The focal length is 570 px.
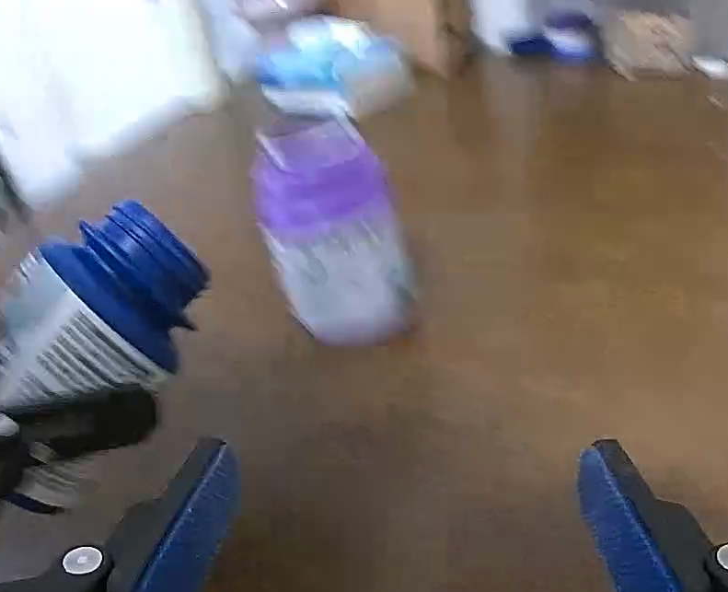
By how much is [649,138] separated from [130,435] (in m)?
0.414

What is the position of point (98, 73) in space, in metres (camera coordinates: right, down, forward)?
(-0.619, -0.505, 1.128)

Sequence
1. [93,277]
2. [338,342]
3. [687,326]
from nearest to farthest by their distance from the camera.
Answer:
[93,277], [687,326], [338,342]

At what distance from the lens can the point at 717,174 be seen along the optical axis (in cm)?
33.6

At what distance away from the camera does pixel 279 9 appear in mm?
687

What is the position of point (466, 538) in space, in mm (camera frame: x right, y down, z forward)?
(35, 86, 187)

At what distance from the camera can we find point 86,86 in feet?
3.873

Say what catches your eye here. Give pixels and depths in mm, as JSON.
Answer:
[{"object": "brown table", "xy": [602, 313], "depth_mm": 259}]

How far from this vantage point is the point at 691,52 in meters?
0.486

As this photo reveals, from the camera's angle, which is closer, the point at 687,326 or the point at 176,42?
the point at 687,326

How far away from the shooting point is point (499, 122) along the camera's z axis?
468 millimetres

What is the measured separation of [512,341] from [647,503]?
0.590 feet

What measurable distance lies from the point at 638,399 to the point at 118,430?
19.6 centimetres

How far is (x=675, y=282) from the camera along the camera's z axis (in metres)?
0.263

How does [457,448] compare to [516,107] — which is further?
[516,107]

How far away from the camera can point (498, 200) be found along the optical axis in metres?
0.364

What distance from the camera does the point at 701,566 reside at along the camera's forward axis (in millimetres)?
66

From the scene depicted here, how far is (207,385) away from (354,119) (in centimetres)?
35.2
